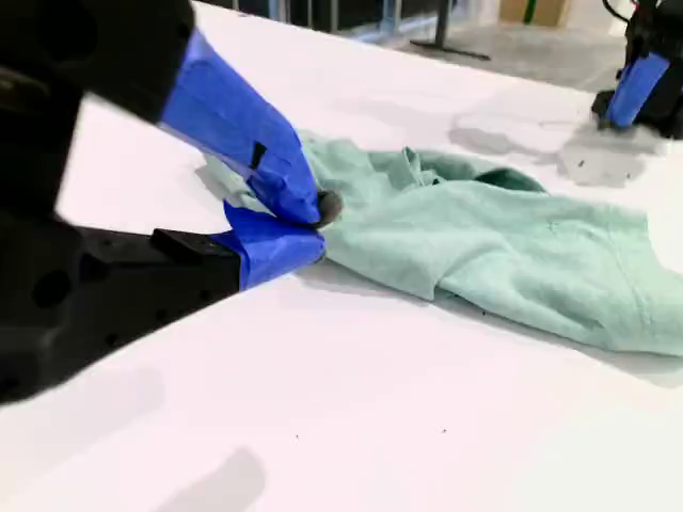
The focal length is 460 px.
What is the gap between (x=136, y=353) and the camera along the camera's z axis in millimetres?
196

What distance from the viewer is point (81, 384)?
0.601 ft

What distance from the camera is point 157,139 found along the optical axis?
14.54 inches

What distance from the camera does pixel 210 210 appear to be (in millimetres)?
287

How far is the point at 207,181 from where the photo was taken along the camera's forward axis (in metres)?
0.317

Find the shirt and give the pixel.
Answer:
(502, 240)
